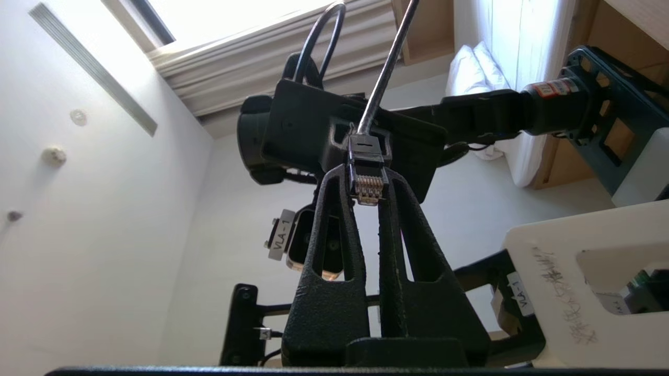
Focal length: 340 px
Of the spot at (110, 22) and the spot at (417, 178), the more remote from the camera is the spot at (110, 22).
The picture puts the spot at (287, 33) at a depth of 2.32 m.
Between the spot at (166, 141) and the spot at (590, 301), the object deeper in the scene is the spot at (166, 141).
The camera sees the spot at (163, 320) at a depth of 2.03 m.
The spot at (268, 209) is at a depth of 2.32 m.
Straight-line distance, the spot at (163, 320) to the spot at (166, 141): 1.22 m.
